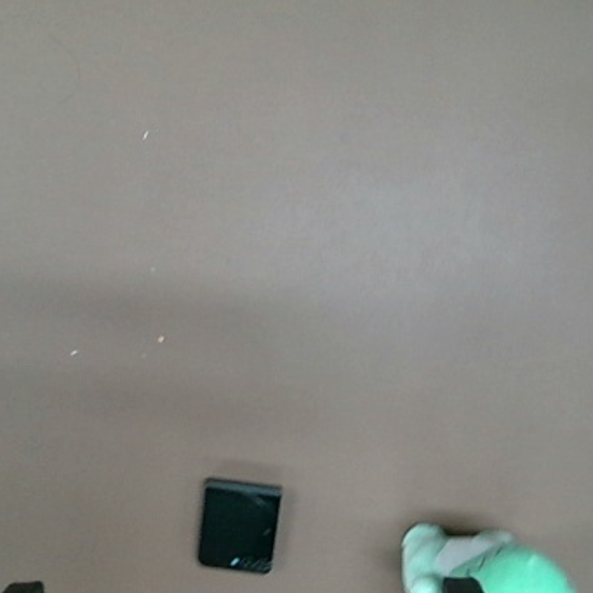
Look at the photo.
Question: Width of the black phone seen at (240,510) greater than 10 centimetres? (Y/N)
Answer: N

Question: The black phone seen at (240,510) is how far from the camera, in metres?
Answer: 0.622 metres

